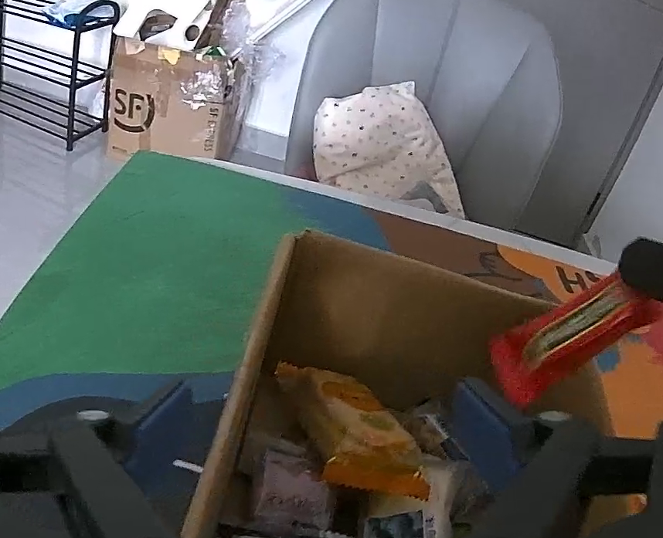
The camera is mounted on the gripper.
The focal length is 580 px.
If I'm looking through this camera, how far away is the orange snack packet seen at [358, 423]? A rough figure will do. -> 9 inches
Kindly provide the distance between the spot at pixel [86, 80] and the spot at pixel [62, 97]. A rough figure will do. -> 11 inches
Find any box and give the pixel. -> [370, 292]
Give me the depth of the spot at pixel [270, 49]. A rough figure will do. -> 71 inches
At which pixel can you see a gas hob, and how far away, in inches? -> I can't spot any gas hob.
